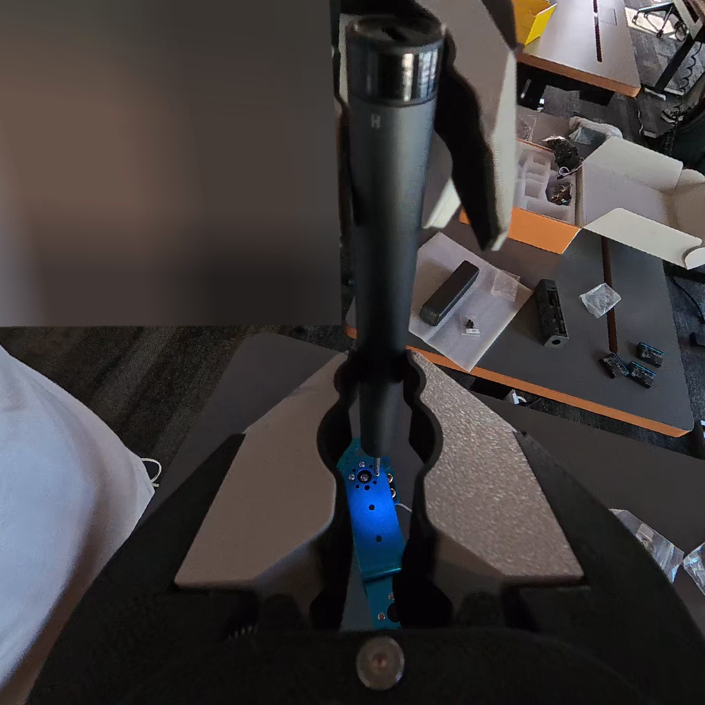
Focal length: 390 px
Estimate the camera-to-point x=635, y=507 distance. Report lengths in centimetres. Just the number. 27.4
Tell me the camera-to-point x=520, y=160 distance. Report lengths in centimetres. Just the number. 113.4
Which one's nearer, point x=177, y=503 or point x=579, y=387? point x=177, y=503
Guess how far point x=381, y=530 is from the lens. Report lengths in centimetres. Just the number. 19.8
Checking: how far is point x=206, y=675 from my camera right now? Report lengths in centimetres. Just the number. 4.7
